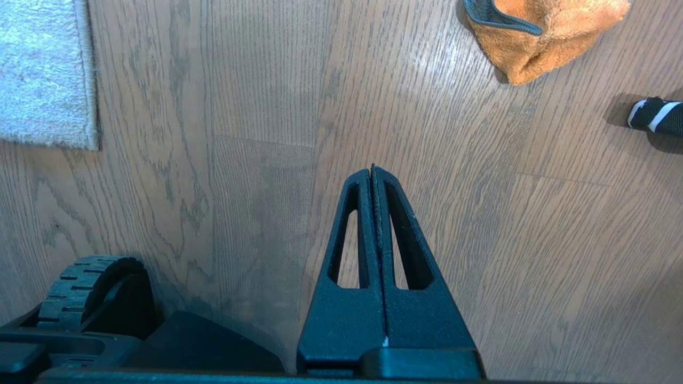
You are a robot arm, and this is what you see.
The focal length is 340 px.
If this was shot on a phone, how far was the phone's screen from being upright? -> 69°
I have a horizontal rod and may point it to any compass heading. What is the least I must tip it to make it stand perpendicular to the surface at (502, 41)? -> 28°
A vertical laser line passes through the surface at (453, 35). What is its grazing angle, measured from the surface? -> 90°
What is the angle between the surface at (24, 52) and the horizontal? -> 3°
